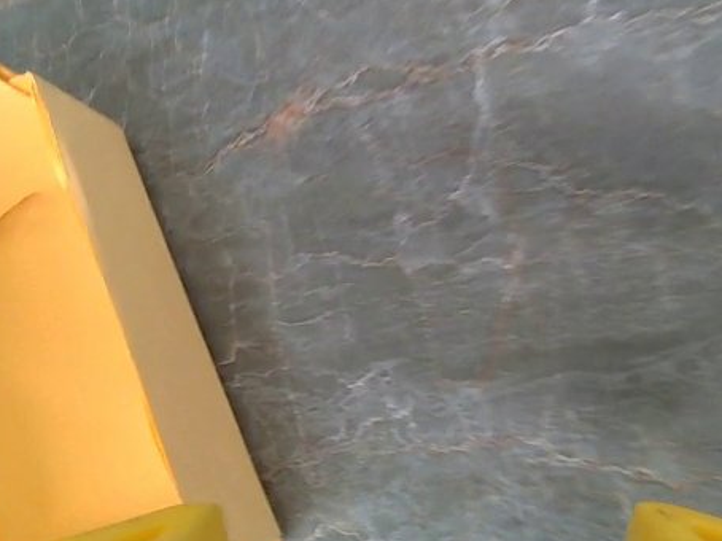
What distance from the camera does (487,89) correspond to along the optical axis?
177 mm

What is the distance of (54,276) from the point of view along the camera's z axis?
0.23 metres

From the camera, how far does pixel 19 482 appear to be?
217 millimetres

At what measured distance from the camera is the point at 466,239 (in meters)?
0.17

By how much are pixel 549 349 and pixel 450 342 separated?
2.7cm

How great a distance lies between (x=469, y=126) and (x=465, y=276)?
0.04 m

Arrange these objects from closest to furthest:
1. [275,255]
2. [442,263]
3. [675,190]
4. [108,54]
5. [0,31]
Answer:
[675,190] < [442,263] < [275,255] < [108,54] < [0,31]

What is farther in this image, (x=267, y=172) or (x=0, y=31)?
(x=0, y=31)

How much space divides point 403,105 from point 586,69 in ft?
0.17

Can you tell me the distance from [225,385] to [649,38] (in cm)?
15.7

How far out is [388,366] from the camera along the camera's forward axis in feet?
0.57

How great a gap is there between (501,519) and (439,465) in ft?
0.07

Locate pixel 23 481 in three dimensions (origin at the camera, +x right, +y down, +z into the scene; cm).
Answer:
(-11.3, 7.1, 21.6)

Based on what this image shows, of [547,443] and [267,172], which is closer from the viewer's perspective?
[547,443]

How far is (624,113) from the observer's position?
0.16 metres

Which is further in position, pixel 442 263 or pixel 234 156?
pixel 234 156

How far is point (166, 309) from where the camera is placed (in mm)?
186

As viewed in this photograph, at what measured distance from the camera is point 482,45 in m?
0.18

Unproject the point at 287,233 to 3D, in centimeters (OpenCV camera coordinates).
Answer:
(-2.2, -1.1, 19.4)

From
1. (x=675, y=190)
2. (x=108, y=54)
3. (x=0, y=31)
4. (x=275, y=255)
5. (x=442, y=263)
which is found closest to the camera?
(x=675, y=190)

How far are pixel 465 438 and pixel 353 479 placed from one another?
0.03 m

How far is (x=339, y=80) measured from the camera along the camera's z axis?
19.6 cm

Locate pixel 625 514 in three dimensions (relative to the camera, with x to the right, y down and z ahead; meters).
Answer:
(0.065, 0.060, 0.145)
